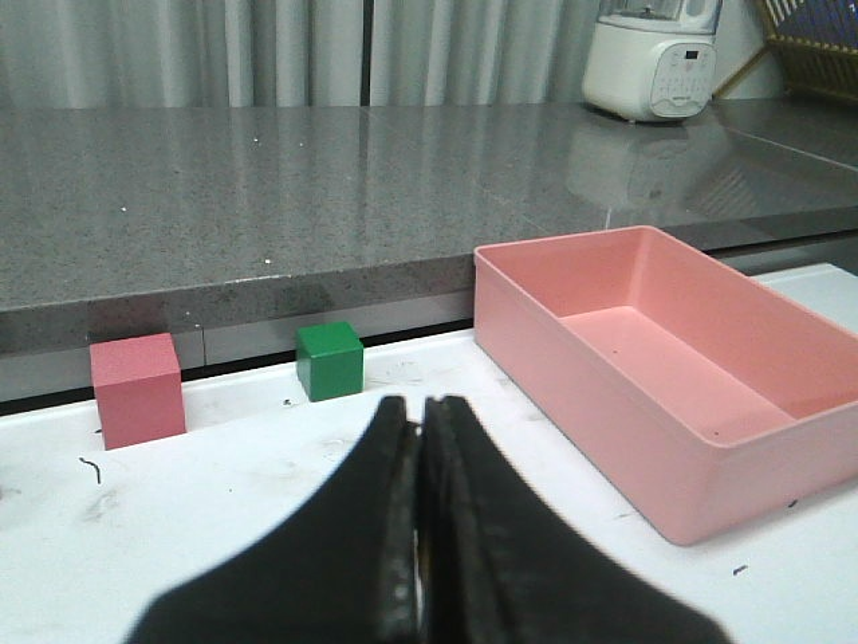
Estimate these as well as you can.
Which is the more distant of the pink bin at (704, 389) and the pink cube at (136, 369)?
The pink bin.
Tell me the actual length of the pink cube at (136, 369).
Approximately 8.2 cm.
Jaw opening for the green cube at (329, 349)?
Approximately 6.1 cm.
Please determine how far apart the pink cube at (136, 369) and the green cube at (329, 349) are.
Approximately 15.1 cm.
